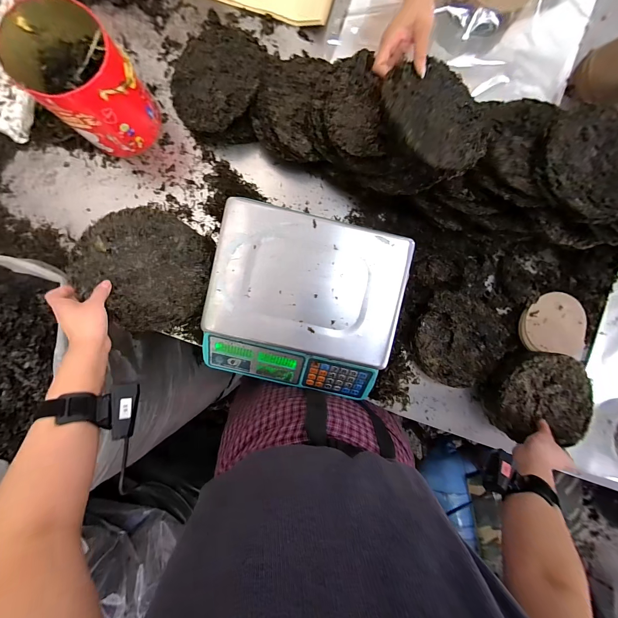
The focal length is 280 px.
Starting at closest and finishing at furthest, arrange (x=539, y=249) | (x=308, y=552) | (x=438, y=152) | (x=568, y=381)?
(x=308, y=552) → (x=438, y=152) → (x=568, y=381) → (x=539, y=249)

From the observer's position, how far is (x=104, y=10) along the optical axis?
2.042 feet

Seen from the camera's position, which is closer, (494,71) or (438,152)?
(438,152)

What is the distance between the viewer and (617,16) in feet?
2.095

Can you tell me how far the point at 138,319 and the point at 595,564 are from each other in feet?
8.348

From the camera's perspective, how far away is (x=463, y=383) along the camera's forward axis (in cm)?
63.2

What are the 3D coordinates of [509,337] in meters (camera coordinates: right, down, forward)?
(0.467, 0.066, 0.659)

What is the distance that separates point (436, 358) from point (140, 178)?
2.546 feet

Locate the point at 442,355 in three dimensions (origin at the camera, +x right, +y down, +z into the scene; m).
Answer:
(0.300, 0.103, 0.634)

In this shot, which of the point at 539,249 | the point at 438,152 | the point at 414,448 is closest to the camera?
the point at 438,152

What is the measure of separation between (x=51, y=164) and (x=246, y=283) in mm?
555

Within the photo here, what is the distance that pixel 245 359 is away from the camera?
21.18 inches

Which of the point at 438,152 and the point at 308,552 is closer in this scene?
the point at 308,552

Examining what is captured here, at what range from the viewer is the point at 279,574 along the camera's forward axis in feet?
0.671

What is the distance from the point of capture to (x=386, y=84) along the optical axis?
43.4 centimetres

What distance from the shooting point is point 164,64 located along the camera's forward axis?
0.632 meters

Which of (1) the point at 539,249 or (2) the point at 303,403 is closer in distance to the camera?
(2) the point at 303,403

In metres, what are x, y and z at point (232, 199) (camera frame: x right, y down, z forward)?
(-0.128, -0.185, 0.477)

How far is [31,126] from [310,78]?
0.607 meters

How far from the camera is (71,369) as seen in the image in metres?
0.356

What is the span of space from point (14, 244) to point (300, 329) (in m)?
0.663

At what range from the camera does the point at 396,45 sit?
1.505 feet

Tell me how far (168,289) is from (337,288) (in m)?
0.292
